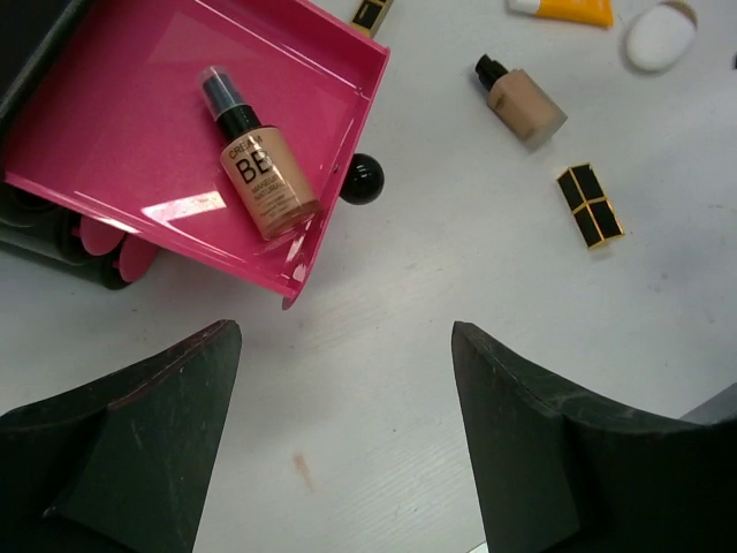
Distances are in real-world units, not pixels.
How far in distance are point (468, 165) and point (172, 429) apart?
37.3 cm

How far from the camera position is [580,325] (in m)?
0.385

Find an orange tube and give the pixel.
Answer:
(570, 9)

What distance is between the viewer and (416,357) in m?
0.359

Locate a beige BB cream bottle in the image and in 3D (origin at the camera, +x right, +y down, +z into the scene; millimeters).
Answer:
(263, 173), at (-50, -56, 234)

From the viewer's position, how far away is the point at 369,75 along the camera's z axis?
0.947 feet

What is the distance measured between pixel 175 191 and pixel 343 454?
0.707ft

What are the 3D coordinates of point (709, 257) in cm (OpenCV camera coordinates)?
(32.9, -2.2, 42.1)

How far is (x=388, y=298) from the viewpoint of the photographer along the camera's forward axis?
37.0 cm

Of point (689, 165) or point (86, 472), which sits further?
point (689, 165)

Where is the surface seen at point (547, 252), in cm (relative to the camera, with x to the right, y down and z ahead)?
(16.7, -2.5, 40.0)

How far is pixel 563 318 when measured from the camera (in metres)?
0.385

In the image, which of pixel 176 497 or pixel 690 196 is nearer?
pixel 176 497

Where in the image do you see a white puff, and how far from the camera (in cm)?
(659, 35), 46.6 cm

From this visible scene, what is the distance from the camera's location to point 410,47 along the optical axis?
44.6 centimetres

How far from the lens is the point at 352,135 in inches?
10.66

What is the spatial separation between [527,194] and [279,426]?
29.6 centimetres

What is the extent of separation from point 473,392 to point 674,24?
21.46 inches

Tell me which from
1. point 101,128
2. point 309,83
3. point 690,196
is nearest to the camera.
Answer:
point 101,128

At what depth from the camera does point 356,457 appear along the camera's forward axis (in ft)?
1.090
